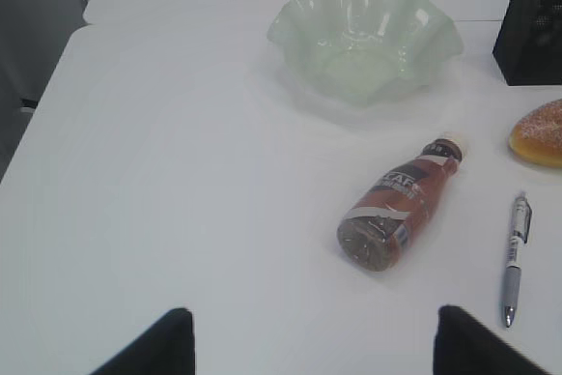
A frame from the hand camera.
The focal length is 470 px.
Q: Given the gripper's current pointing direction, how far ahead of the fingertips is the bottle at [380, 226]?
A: Roughly 0.244 m
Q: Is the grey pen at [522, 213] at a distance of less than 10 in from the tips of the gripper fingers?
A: No
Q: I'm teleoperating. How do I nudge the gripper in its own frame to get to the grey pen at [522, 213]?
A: Right 0.196 m, down 0.084 m and forward 0.314 m
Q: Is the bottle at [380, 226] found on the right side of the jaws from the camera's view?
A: Yes
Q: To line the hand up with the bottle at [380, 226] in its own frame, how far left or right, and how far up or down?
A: Right 0.055 m and down 0.069 m
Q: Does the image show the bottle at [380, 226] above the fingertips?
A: Yes
